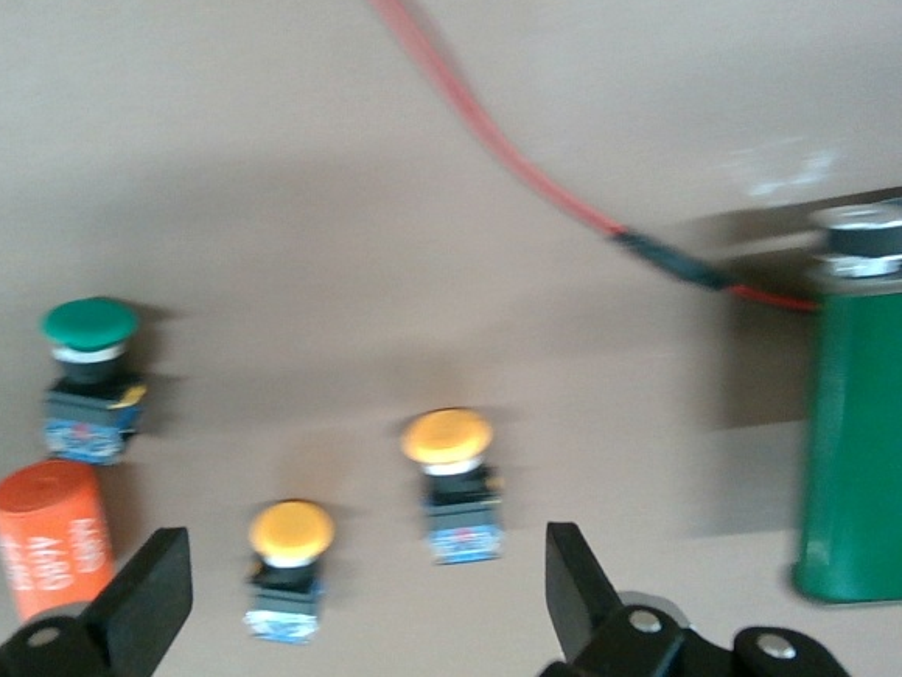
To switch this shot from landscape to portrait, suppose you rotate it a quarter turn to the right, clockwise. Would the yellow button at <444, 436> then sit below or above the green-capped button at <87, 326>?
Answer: Below.
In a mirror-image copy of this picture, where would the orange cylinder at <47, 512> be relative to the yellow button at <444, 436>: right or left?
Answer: Right.
